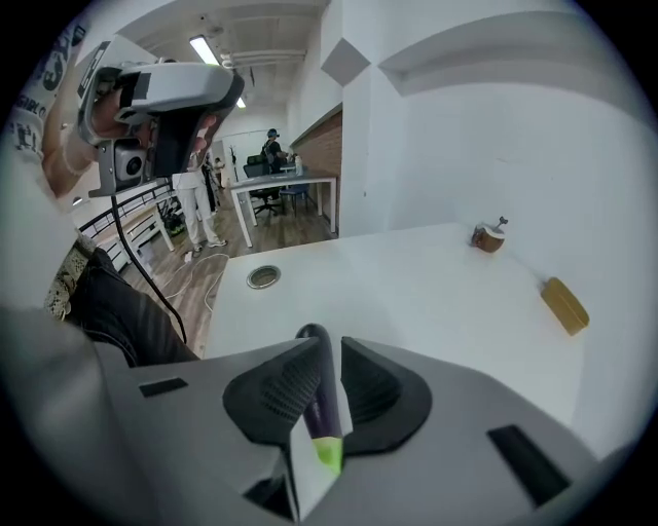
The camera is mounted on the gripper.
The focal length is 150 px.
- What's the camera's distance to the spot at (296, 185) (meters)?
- 2.656 m
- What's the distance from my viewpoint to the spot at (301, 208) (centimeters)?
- 322.0 cm
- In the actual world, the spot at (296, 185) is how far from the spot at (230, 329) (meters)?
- 2.920 m
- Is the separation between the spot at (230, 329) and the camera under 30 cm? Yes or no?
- Yes
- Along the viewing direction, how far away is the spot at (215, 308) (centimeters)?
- 23.3 cm
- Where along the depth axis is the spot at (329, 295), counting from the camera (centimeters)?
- 26.7 cm
